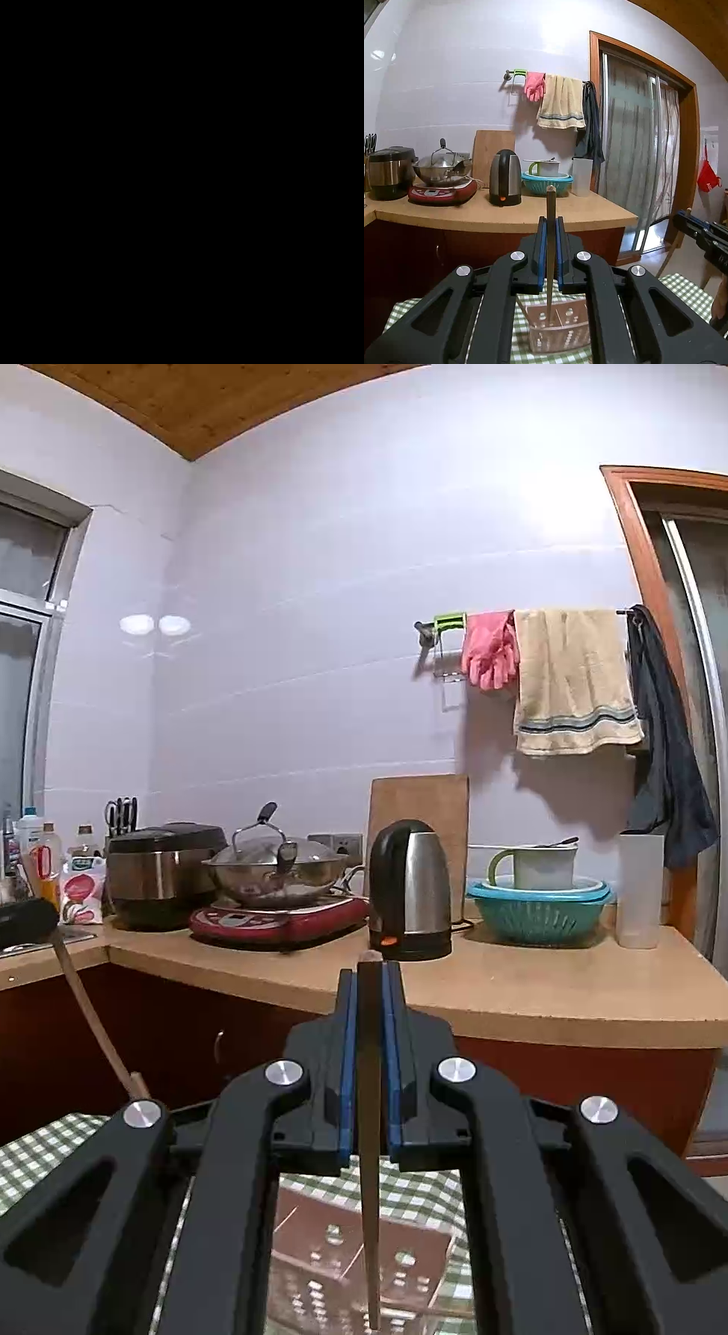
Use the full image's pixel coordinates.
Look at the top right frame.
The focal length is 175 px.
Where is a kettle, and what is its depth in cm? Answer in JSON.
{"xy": [505, 177], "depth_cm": 68.6}
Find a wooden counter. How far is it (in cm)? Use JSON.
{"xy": [501, 216], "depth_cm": 60.3}
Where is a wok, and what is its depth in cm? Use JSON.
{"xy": [442, 169], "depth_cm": 63.3}
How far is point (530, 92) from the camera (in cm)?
91.8
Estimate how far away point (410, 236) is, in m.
0.48
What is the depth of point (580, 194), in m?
0.98
